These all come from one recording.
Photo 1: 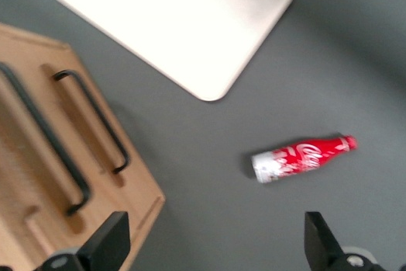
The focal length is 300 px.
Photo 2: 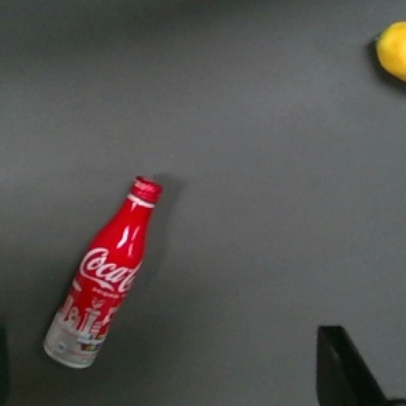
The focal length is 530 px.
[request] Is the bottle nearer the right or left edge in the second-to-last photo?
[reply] right
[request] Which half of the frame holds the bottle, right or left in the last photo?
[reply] left
